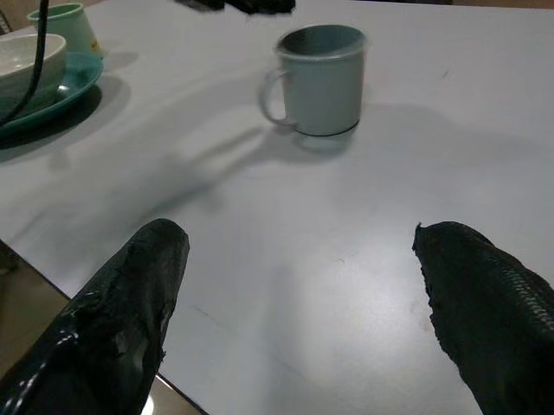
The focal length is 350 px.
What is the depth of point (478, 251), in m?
0.07
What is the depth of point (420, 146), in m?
0.31
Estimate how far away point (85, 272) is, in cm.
25.6
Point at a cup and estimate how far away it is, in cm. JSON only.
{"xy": [322, 58], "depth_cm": 28.8}
